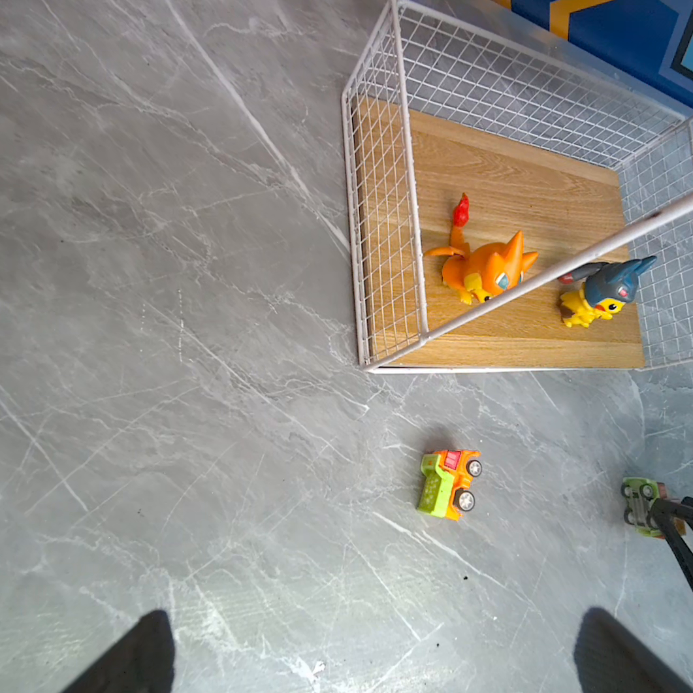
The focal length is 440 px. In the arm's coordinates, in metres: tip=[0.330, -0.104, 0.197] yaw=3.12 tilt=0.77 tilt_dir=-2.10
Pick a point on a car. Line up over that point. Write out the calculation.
Car: pixel (453, 466)
Where the gripper would land: (238, 536)
Offset right in the picture ≈ 0.134 m
Offset up in the picture ≈ 0.038 m
Picture right, in the arm's axes = (cos(yaw), sin(yaw)) = (cos(3.12), sin(3.12)) = (-1.000, 0.022)
Picture up, in the arm's axes = (-sin(yaw), cos(yaw)) = (-0.022, -1.000)
Move = offset right * picture right + offset up * picture up = 0.134 * (-1.000, 0.022) + 0.038 * (-0.022, -1.000) = (-0.135, -0.035) m
New position = tip + move = (0.330, -0.104) + (-0.135, -0.035) = (0.195, -0.139) m
Distance to move = sqrt((-0.135)^2 + (-0.035)^2) = 0.139 m
Lined up before moving (within 0.02 m)? 0.139 >= 0.02, so no
